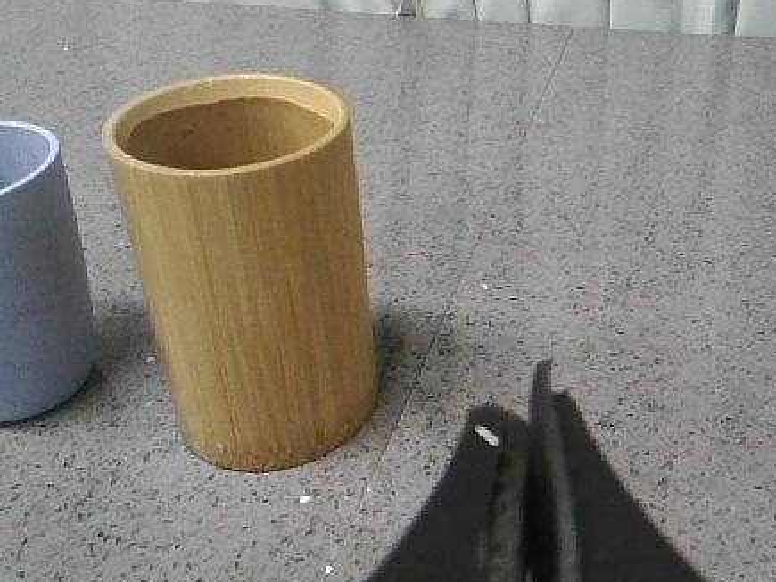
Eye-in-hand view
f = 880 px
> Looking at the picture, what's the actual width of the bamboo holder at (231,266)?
7.7 cm
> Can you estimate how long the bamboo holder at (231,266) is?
15.1 cm
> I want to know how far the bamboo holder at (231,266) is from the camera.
29.0 cm
